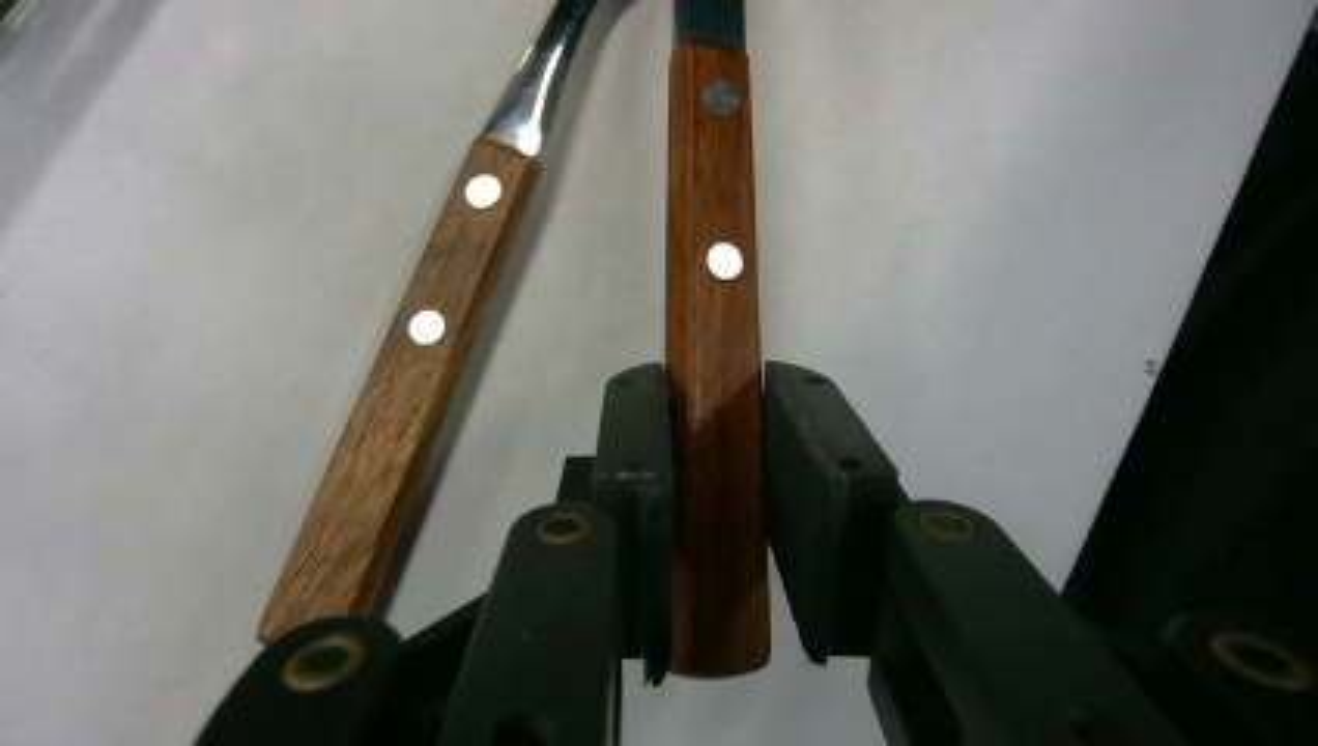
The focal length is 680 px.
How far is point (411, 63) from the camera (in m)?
0.141
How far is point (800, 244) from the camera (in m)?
0.136
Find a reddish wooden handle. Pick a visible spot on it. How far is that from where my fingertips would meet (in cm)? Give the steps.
Where the fingertips would meet: pixel (716, 418), depth ≈ 11.4 cm
Reddish wooden handle: pixel (340, 557), depth ≈ 11.6 cm
Ahead = object depth - fingertip depth = 11.6 - 11.4 = 0.2 cm
Right of the fingertips ≈ -6.5 cm
Down from the fingertips ≈ 2.4 cm
Distance = √(ahead² + right² + down²) = √(0.2² + (-6.5)² + 2.4²) = 6.9 cm
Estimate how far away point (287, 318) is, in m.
0.132
